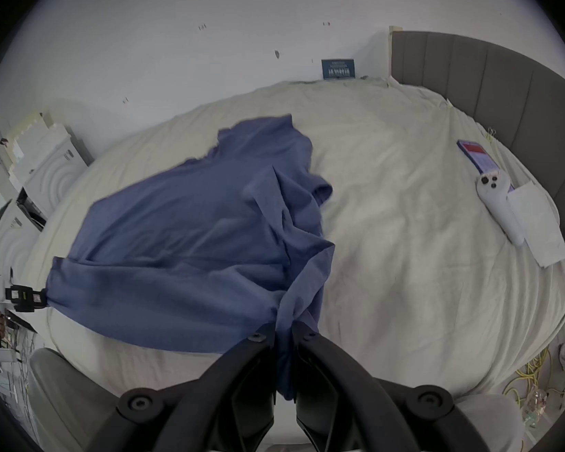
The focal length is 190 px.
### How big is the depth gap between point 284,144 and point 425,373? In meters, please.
My estimate is 0.221 m.

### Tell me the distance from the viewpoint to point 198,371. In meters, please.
Estimated at 0.145 m.

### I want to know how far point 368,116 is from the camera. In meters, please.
Roughly 0.381 m from the viewpoint.

